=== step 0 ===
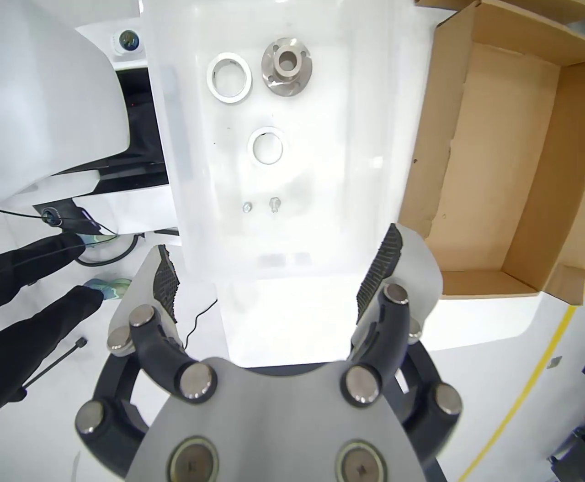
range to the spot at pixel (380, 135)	268 millimetres
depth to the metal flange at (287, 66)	226 millimetres
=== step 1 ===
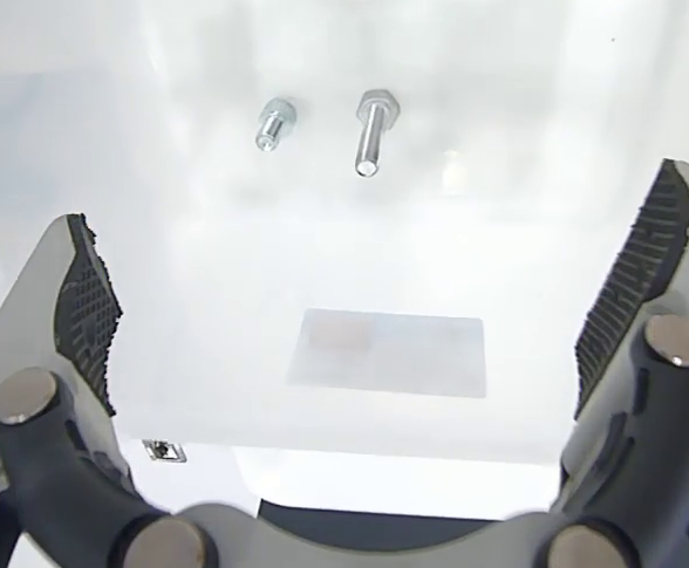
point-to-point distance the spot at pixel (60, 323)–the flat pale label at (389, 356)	105 millimetres
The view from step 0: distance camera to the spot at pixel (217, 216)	298 millimetres
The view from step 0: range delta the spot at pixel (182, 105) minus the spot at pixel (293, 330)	-119 millimetres
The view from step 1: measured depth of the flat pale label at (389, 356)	184 millimetres
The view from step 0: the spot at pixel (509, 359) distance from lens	1426 millimetres
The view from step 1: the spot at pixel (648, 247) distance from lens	96 millimetres
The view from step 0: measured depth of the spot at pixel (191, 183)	282 millimetres
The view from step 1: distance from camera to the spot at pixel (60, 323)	100 millimetres
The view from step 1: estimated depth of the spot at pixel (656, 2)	155 millimetres
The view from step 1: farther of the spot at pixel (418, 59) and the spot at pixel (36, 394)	The spot at pixel (418, 59)
